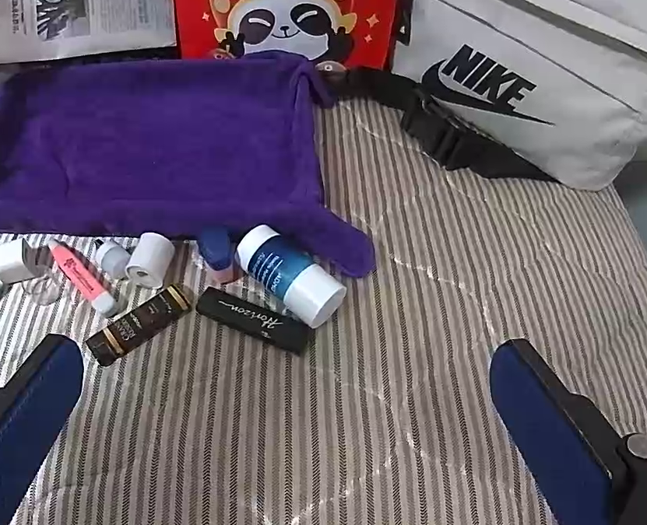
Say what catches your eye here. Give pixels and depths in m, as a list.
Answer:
- white cap (323, 299): 0.306 m
- black tube (251, 319): 0.319 m
- brown tube (142, 323): 0.309 m
- white charger plug (11, 260): 0.309 m
- pink highlighter (81, 276): 0.321 m
- white Nike waist bag (549, 61): 0.362 m

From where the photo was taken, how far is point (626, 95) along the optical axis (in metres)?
0.332

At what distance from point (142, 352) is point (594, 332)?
0.341 metres

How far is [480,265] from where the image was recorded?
1.215ft

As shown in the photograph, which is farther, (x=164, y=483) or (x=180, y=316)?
(x=180, y=316)

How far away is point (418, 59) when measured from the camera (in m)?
0.455

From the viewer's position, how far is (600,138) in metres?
0.373

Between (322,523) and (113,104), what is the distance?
43.5cm

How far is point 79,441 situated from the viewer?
26.2 cm

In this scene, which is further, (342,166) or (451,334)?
(342,166)

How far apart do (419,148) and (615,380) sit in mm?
283

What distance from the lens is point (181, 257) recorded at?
13.96 inches

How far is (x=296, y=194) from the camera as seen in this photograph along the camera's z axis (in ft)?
1.214

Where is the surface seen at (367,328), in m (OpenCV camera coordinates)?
(0.030, 0.046, 0.331)

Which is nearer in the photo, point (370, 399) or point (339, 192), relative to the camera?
point (370, 399)

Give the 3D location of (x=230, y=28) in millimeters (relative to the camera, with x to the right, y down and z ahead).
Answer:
(-94, -238, 440)

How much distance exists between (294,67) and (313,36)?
1.63 inches

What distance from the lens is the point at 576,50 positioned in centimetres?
34.2
